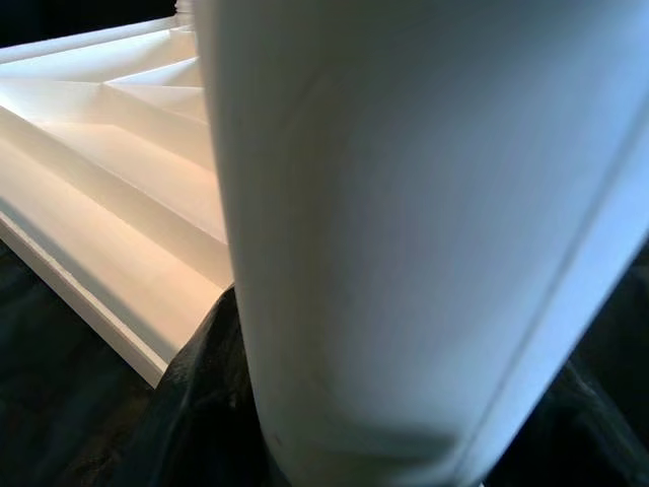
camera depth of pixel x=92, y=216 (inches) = 7.1
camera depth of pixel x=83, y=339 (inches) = 5.6
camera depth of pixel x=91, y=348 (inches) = 5.5
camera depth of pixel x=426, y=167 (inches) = 1.8
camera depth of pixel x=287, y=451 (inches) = 2.4
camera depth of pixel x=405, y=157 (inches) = 1.8
